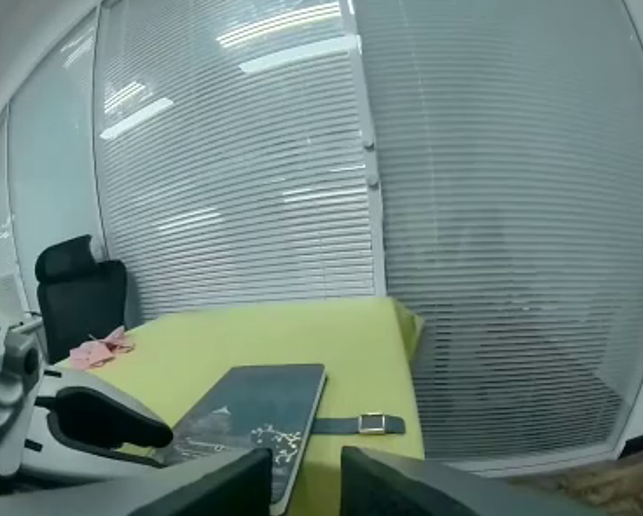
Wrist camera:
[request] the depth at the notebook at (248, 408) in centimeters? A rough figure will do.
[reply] 24 cm
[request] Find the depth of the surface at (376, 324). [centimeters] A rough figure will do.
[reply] 50 cm
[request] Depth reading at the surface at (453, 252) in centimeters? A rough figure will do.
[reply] 70 cm
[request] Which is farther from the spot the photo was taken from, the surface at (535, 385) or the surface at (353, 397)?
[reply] the surface at (535, 385)
